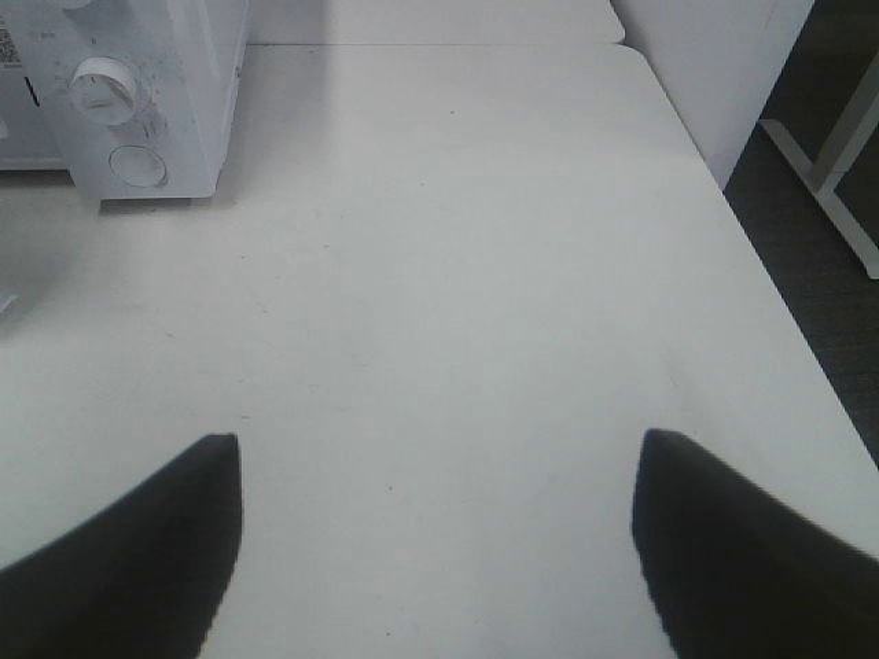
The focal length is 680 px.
Tool tip moves 70 centimeters along its heading. Still short of the round button near (139,165) afterwards? (Y/N)
N
Is the gripper currently to the right of the round button near (139,165), so that it must move left? (Y/N)
Y
